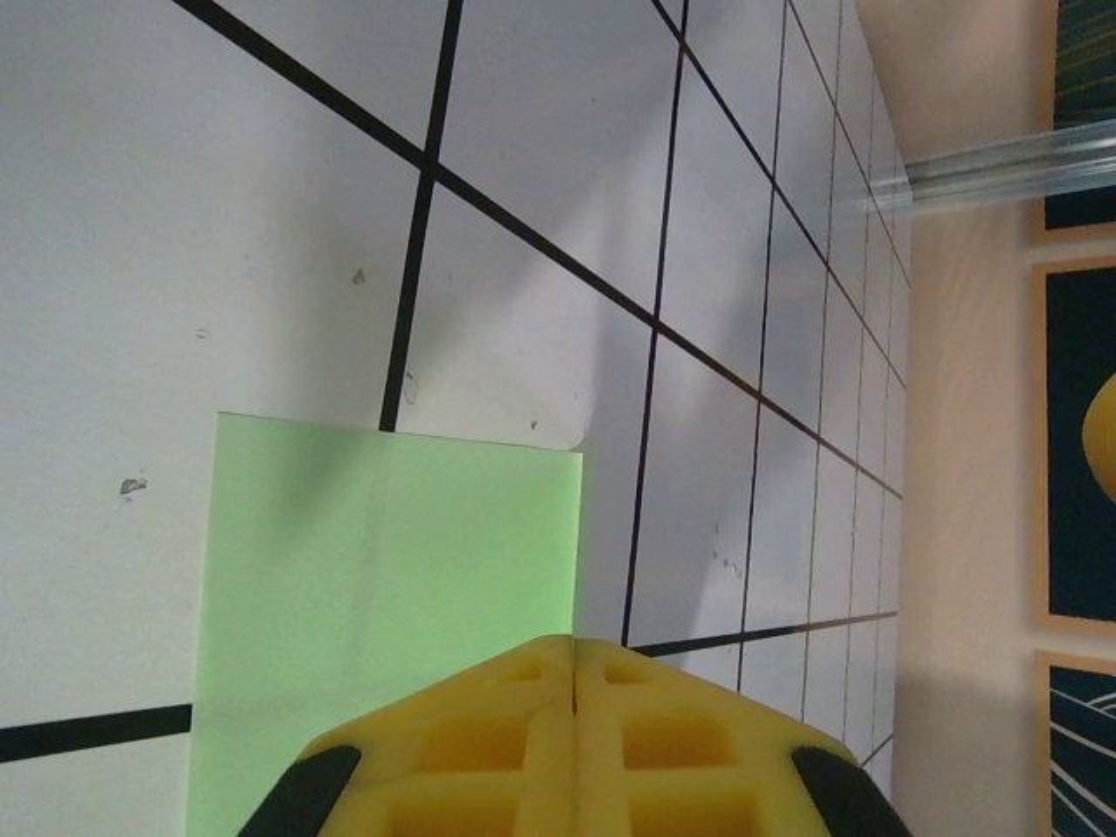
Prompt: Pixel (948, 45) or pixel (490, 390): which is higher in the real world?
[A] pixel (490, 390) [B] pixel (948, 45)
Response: B

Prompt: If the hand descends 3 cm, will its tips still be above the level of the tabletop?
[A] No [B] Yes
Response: B

